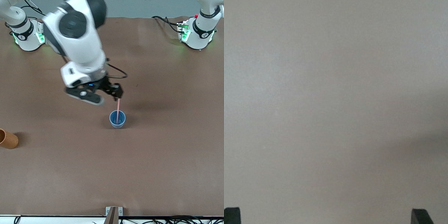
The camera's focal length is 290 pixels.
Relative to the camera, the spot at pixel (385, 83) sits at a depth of 24.6 inches.
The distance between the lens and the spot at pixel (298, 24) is 24.4 inches.
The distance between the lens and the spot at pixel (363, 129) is 24.9 inches.
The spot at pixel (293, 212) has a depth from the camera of 25.7 inches.
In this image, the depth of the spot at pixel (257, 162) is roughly 25.4 inches.
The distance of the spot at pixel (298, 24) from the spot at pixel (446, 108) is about 14.6 inches.
